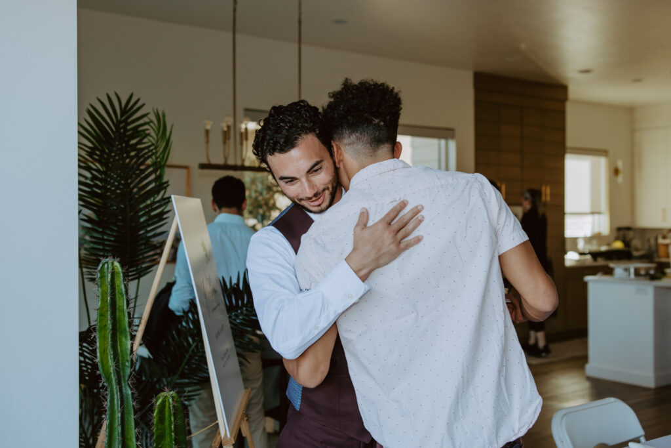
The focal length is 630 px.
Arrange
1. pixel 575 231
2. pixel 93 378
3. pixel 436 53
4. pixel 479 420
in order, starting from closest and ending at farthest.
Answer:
pixel 479 420 → pixel 93 378 → pixel 436 53 → pixel 575 231

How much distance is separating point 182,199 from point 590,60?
5.48 metres

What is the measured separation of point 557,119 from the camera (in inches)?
312

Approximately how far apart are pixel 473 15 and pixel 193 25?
224 centimetres

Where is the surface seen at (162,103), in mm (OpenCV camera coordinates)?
(-1370, -957, 4965)

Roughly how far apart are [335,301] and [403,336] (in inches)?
6.3

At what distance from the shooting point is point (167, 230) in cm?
508

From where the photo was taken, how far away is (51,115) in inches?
65.0

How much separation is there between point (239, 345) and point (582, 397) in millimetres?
3475

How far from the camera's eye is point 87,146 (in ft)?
8.63

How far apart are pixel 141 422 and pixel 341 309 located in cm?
168

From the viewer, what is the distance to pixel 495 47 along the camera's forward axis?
5.89 m

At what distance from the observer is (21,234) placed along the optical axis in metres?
1.62

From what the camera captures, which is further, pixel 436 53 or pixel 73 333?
pixel 436 53

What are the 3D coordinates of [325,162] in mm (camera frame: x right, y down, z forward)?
(-25, -161, 1640)

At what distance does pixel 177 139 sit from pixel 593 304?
4100 millimetres

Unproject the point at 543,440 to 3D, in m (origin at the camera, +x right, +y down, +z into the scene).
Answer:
(1.37, 1.42, 4.11)

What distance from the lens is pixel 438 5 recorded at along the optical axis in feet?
15.1

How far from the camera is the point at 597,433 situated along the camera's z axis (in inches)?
79.4

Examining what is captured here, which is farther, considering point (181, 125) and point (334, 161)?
point (181, 125)

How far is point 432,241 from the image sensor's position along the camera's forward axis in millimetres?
1301

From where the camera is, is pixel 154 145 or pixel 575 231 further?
pixel 575 231

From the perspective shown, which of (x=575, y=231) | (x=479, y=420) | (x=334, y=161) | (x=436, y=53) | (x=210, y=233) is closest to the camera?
(x=479, y=420)
